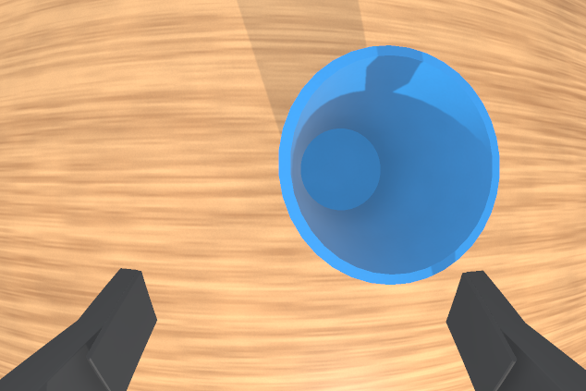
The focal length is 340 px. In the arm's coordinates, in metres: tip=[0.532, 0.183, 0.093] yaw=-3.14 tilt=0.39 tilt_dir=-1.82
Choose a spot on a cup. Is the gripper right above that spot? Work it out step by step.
Cup: pixel (388, 164)
Going straight down, the gripper lands at: (285, 241)
Error right in the picture ≈ 0.048 m
Error up in the picture ≈ 0.038 m
Picture right, in the arm's axes = (cos(yaw), sin(yaw)) = (cos(-3.14), sin(-3.14)) = (-1.000, -0.002)
Picture up, in the arm's axes = (-sin(yaw), cos(yaw)) = (0.002, -1.000)
Move = error right × picture right + error up × picture up = 0.048 × (-1.000, -0.002) + 0.038 × (0.002, -1.000) = (-0.048, -0.038) m
Goal = tip + move = (0.532, 0.183) + (-0.048, -0.038) = (0.484, 0.145) m
Distance to move = √((-0.048)² + (-0.038)²) = 0.061 m
Lined up (within 0.02 m)? 0.061 ≥ 0.02, so no
